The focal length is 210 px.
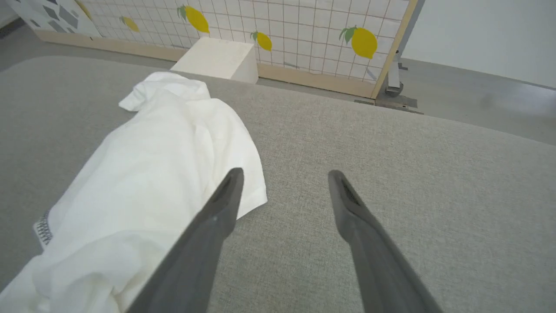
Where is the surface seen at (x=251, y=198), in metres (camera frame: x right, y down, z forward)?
(-0.024, 0.041, 0.204)

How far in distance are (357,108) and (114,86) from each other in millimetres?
366

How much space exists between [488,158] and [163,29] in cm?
106.5

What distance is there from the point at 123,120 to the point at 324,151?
0.26m

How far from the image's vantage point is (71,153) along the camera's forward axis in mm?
248

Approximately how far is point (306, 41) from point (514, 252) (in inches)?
28.29

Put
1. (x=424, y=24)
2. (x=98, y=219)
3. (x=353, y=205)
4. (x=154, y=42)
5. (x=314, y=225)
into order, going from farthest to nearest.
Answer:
(x=154, y=42) → (x=424, y=24) → (x=314, y=225) → (x=98, y=219) → (x=353, y=205)

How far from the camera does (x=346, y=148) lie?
9.70 inches

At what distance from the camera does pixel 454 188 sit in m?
0.22

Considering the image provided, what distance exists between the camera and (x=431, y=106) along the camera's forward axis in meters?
0.77

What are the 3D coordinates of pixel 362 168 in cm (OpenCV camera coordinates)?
(9.2, 1.5, 23.0)

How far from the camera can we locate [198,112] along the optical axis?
0.24 m

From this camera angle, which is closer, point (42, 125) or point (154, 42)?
point (42, 125)

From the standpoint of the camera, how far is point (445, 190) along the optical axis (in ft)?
0.71

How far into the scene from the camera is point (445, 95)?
0.79 meters

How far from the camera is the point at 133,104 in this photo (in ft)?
0.94

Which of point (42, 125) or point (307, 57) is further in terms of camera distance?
point (307, 57)

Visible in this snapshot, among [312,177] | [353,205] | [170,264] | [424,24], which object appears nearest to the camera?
[170,264]

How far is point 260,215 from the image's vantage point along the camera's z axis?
20.0 centimetres

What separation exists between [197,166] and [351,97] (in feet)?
2.42

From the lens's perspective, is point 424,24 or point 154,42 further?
point 154,42

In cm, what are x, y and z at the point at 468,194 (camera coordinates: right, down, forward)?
(19.6, 4.1, 21.3)

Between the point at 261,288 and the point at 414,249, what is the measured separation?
0.13m
